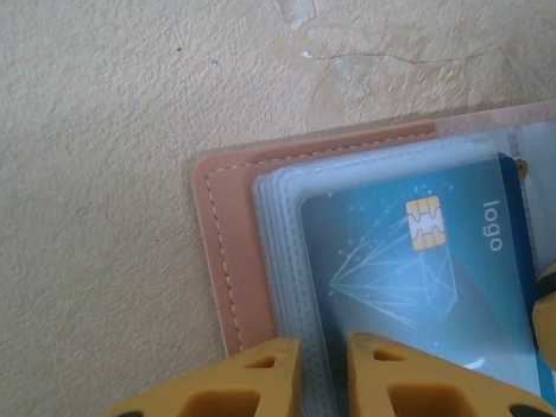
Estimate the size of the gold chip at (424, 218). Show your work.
True span ≈ 1.1 cm
Endpoints: (420, 198), (431, 247)
Apparent span = √((431 - 420)² + (247 - 198)²) = 50 px
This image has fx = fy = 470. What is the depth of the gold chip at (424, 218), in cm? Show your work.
Distance from the camera = focal length · true span / apparent span = 470 · 1.1 / 50 = 10.3 cm
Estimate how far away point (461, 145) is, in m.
0.11
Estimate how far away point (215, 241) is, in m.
0.10
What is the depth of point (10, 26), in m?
0.09
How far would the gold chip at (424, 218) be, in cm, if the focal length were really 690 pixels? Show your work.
Distance from the camera = focal length · true span / apparent span = 690 · 1.1 / 50 = 15.2 cm
